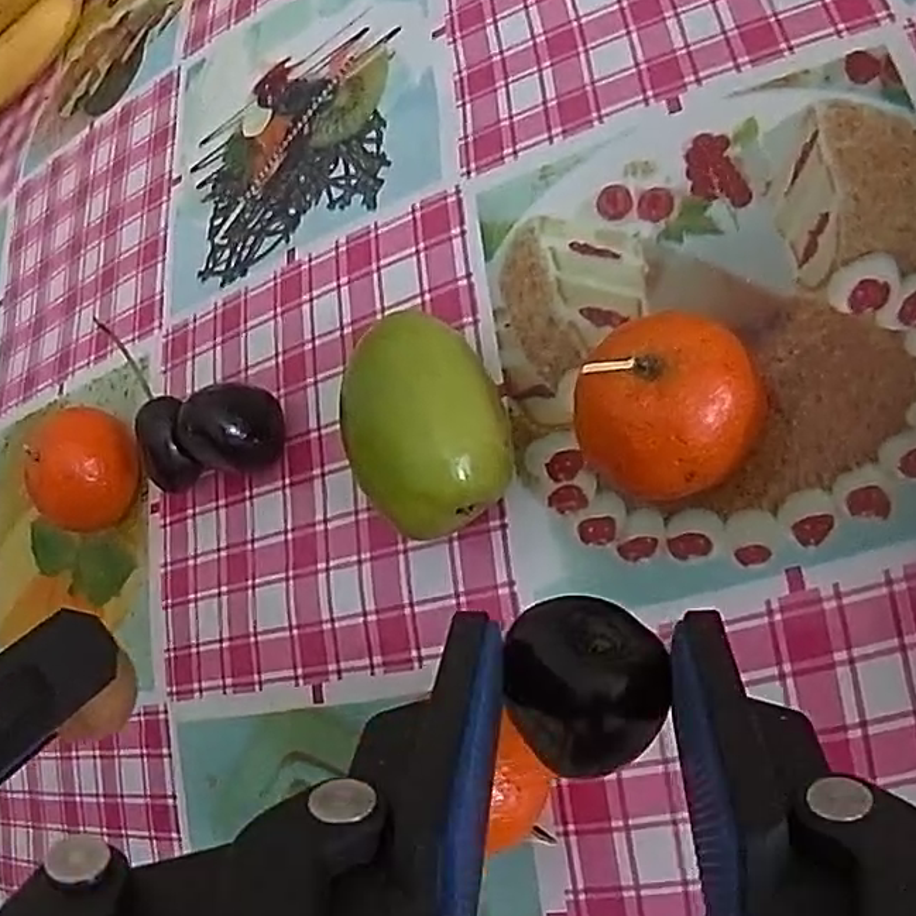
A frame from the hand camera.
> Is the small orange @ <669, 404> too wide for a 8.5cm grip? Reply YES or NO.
NO
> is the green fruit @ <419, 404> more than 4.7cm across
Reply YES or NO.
NO
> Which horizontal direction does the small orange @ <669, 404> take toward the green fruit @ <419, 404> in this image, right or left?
left
